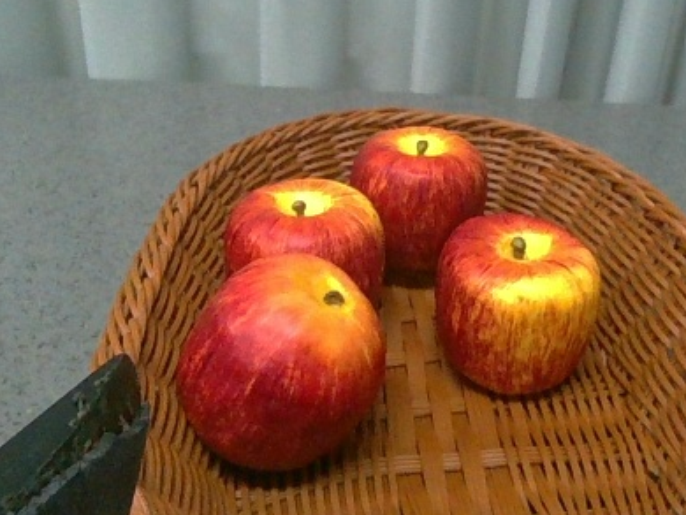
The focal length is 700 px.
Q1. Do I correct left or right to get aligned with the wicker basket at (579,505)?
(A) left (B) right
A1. B

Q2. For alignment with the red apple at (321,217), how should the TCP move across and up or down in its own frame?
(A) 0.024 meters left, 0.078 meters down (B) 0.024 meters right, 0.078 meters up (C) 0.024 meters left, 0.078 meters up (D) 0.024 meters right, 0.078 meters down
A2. A

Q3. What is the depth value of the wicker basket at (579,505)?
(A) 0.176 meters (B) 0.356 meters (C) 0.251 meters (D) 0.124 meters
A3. C

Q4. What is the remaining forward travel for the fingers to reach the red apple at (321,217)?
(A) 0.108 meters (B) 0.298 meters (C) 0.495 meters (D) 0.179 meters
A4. D

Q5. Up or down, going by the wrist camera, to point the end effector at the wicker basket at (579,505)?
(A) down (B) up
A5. A

